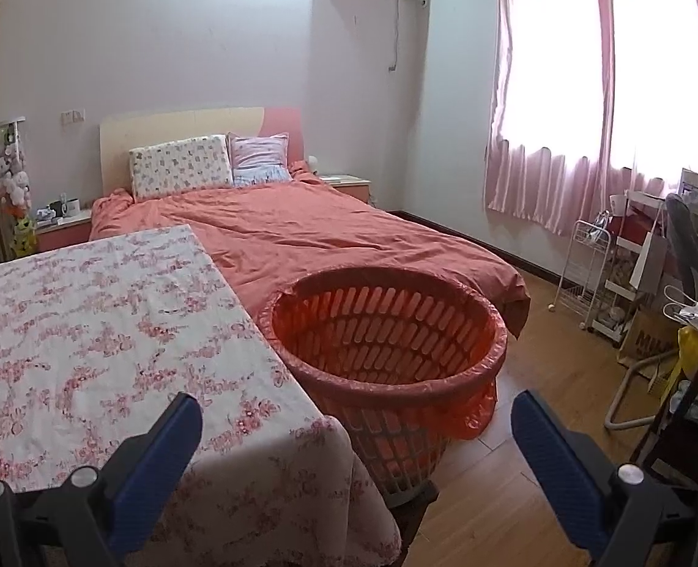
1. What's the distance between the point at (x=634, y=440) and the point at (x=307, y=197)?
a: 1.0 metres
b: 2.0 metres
b
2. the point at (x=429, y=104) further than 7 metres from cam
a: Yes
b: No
b
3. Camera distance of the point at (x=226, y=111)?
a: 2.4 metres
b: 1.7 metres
a
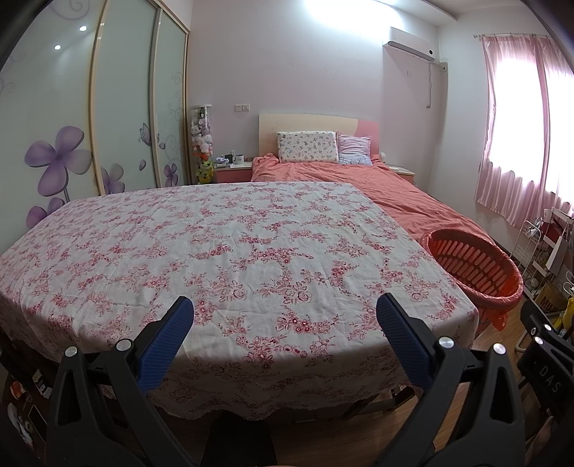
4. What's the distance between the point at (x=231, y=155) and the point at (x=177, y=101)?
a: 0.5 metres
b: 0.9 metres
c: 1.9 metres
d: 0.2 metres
b
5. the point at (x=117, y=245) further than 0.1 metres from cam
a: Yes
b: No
a
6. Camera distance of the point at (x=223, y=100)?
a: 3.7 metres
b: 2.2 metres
b
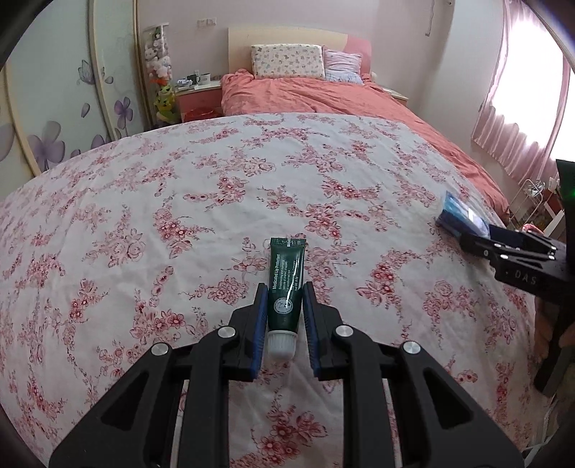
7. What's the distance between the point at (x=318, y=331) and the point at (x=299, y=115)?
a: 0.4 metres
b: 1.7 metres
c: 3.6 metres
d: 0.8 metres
a
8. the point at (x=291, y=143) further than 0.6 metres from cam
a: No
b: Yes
a
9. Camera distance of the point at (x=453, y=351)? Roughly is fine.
0.1 metres.
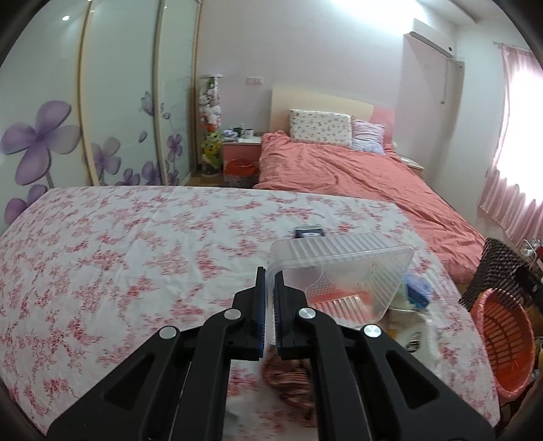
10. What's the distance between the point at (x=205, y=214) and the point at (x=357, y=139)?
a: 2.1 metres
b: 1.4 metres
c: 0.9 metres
a
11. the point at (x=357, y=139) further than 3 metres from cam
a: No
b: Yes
a
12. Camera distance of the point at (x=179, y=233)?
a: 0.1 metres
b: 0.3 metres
b
